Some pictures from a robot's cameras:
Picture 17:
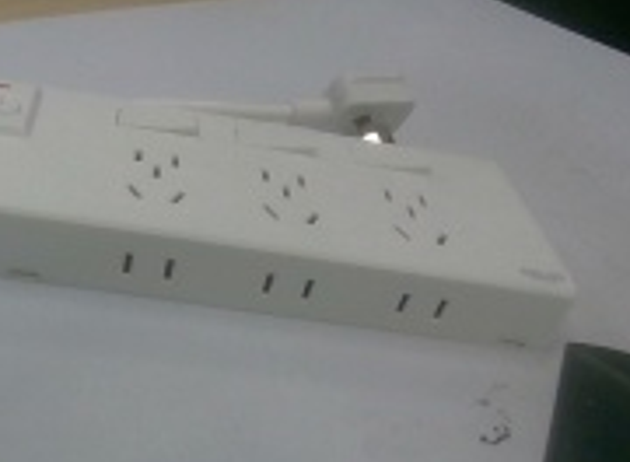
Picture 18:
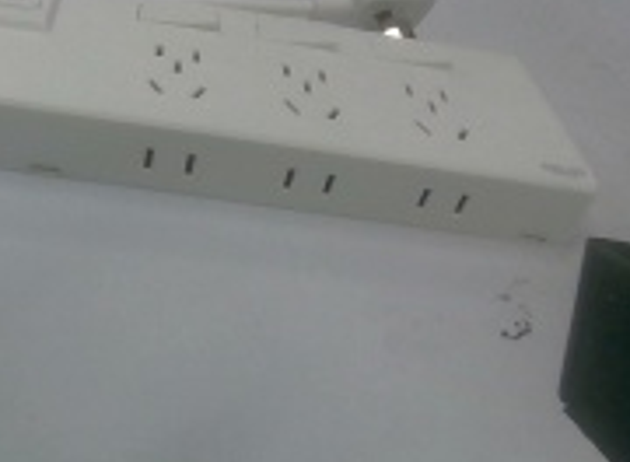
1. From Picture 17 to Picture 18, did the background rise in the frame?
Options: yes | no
yes
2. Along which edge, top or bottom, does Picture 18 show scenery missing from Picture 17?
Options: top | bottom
bottom
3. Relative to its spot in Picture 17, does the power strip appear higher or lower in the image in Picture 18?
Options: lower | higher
higher
